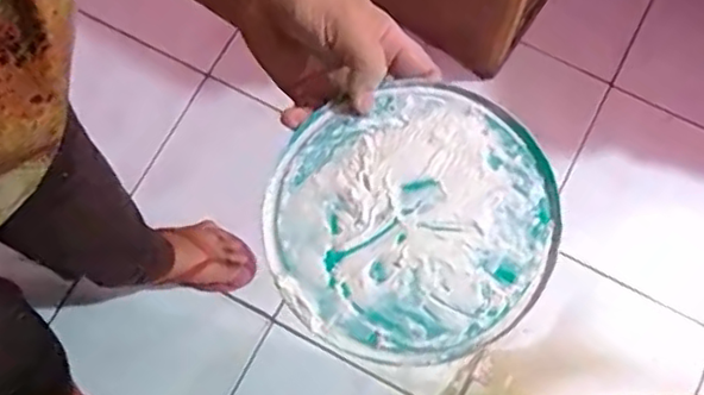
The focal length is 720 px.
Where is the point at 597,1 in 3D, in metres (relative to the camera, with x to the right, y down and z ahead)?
(0.447, -0.356, 1.309)

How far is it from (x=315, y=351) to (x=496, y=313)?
69.7 centimetres

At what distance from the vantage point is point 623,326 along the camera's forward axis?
1084 mm

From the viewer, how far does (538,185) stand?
39.1cm

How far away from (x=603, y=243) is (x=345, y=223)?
0.80 m

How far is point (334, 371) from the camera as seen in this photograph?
1.02 meters

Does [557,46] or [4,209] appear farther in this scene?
[557,46]

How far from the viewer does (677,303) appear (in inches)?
41.94

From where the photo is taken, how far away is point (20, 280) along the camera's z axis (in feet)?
3.42

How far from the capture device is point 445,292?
0.38 m

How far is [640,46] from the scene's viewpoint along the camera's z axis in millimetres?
1281

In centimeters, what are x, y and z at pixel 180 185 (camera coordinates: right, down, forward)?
(-26.0, -1.9, 109.1)

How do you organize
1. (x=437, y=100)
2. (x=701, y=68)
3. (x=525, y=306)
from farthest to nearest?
(x=701, y=68) → (x=437, y=100) → (x=525, y=306)

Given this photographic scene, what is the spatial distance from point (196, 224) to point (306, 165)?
700 millimetres

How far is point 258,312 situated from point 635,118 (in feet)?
2.31

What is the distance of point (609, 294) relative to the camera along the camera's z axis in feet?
3.52

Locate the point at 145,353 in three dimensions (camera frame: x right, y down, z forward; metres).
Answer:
(-0.302, 0.229, 1.054)

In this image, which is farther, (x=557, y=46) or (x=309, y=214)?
(x=557, y=46)

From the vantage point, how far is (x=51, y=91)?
13.40 inches

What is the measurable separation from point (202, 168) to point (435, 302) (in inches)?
31.14

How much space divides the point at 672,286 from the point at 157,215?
30.37 inches

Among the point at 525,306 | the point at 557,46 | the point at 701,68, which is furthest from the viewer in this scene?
the point at 557,46

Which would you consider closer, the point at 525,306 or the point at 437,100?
the point at 525,306
